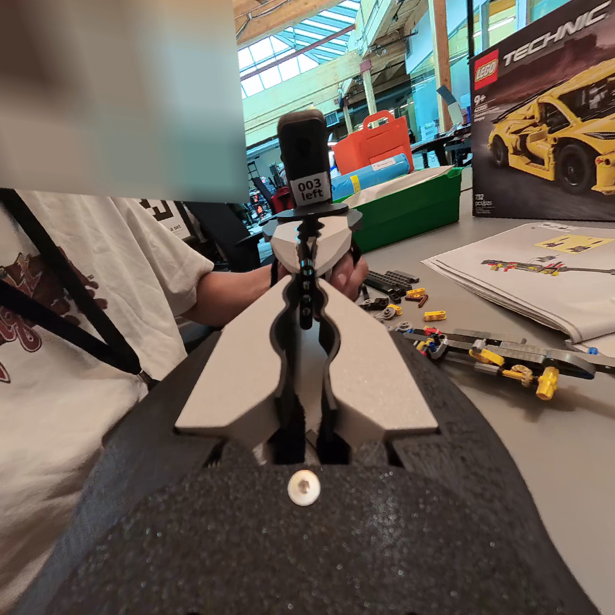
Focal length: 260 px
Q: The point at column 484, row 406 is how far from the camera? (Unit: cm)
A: I'd say 19.6 centimetres.
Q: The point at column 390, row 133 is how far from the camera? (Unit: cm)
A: I'd say 128.2 centimetres.
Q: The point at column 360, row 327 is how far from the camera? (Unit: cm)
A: I'd say 9.7 centimetres.
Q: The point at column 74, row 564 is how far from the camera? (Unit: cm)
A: I'd say 4.4 centimetres.
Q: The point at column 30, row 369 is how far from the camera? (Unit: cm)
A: I'd say 20.7 centimetres.
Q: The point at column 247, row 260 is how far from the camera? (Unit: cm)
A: I'd say 141.1 centimetres.
